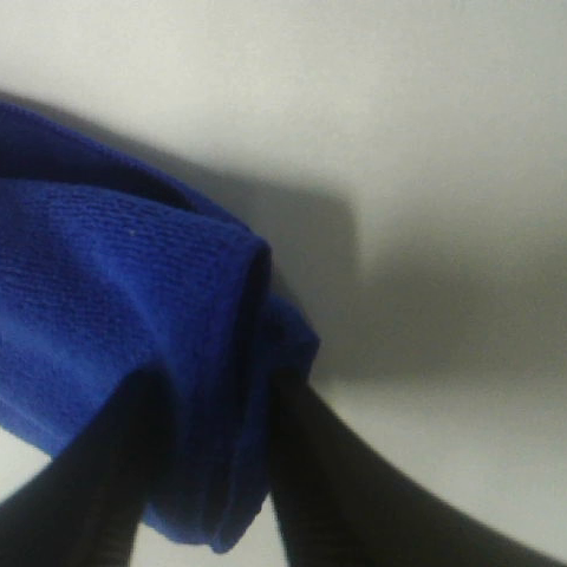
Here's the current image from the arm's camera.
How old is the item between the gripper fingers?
I can't tell its age from a photo.
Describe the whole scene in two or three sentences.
A piece of deep blue, textured fabric lies folded over a plain, pale surface, coming in from the left. Two dark, blurry gripper fingers reach up from the bottom edge and are at the fabric's lower part. Soft shadows fall on the surface to the right of the fabric.
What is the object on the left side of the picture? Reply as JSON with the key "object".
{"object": "blue cloth"}
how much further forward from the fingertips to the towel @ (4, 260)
Roughly 0.3 inches ahead of the tips.
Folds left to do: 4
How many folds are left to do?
4 folds
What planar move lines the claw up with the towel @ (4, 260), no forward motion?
Move 1.5 inches to the left and 1.3 inches up.
